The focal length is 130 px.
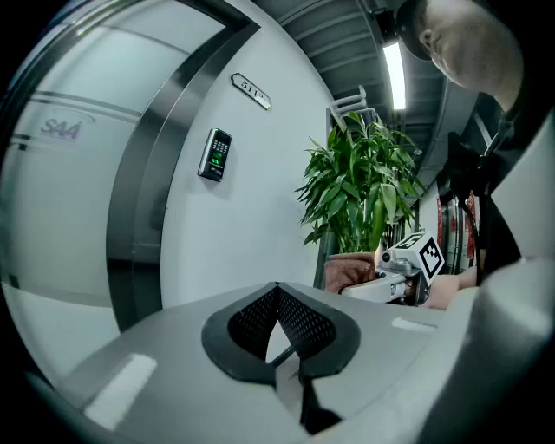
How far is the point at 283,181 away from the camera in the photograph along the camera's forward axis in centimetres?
71.2

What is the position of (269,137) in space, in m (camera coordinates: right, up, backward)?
(-0.046, 0.439, -0.621)

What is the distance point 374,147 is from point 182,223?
33.97 inches

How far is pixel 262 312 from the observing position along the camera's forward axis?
7.7 centimetres

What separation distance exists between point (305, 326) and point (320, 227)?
707 mm

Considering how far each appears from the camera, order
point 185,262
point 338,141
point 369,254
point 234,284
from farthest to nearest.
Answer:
point 338,141 → point 234,284 → point 185,262 → point 369,254

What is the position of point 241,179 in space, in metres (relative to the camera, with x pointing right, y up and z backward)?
(-0.154, 0.175, -0.526)

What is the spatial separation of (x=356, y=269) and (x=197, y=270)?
471 millimetres

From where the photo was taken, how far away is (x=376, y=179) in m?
0.504

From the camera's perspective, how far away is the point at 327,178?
552 millimetres

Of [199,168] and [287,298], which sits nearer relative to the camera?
[287,298]

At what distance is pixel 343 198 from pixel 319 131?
988 mm

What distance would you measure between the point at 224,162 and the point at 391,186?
60.3 cm

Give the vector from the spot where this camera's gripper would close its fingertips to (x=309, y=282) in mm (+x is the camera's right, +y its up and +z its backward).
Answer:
(248, -455, -893)

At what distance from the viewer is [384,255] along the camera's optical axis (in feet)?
0.667

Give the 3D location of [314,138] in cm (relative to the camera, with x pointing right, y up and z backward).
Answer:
(31.1, 70.7, -99.2)

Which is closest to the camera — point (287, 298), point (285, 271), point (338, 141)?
point (287, 298)

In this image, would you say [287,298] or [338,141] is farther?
[338,141]

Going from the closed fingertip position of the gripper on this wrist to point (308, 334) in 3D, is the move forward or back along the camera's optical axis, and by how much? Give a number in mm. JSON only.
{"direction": "back", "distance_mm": 50}

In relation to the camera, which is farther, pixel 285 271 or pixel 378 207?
pixel 285 271

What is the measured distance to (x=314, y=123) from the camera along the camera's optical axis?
1.000m

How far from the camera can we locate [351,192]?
0.447 m

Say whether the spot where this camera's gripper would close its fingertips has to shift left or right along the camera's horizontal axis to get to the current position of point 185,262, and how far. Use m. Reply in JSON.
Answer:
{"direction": "left", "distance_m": 0.315}

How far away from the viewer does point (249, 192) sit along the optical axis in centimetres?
55.8

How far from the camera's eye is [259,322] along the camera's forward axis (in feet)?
0.241

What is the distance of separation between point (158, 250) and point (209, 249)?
17.3 cm

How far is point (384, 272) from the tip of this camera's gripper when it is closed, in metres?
0.193
